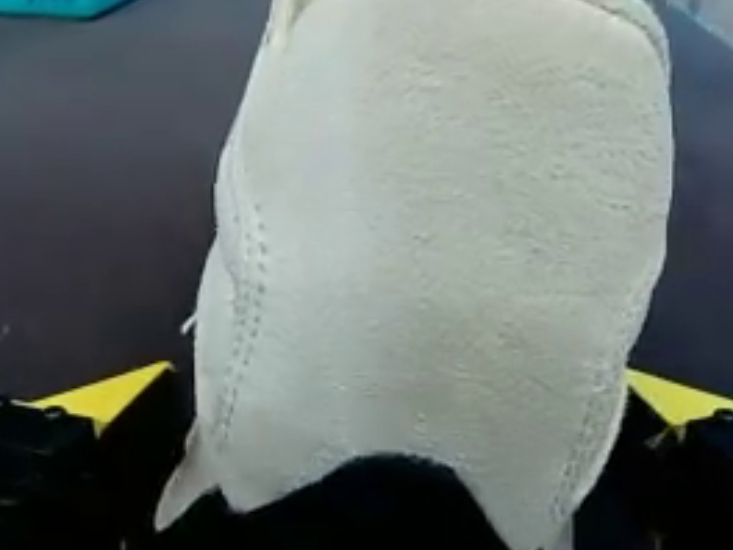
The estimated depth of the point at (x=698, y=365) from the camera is 17.7 cm.
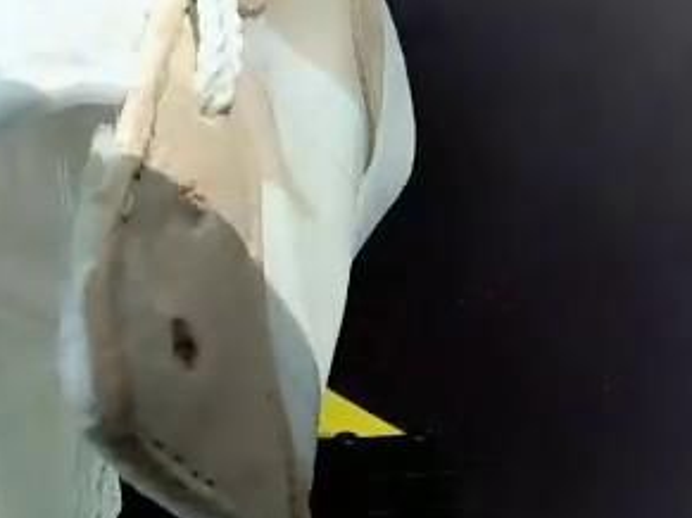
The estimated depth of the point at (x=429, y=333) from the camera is 18.8 cm.
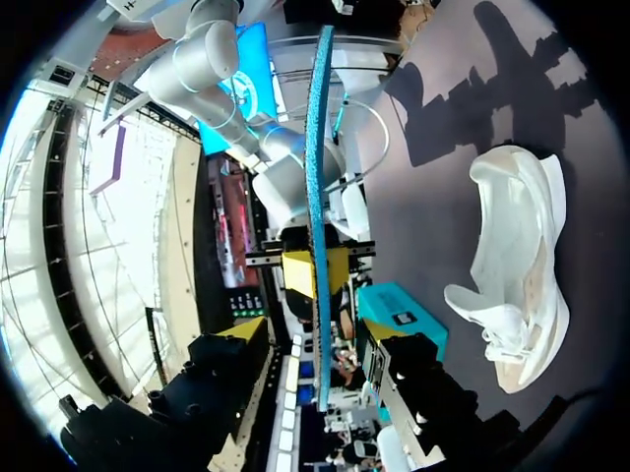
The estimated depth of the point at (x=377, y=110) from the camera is 58.7 cm.
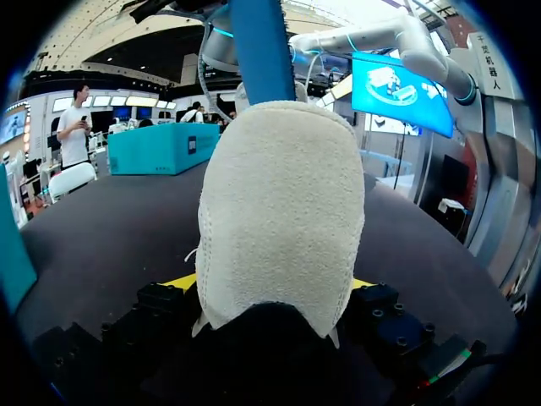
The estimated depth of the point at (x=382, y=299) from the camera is 6.3 cm.
